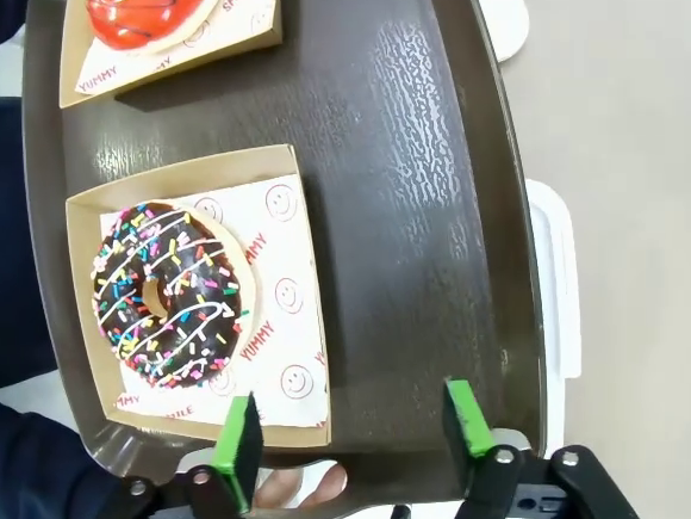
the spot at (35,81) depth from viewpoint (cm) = 22.4
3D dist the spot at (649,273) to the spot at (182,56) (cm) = 41.3
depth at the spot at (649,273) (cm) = 33.7
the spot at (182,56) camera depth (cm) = 19.0
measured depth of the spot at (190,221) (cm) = 18.9
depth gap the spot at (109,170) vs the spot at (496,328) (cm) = 4.1
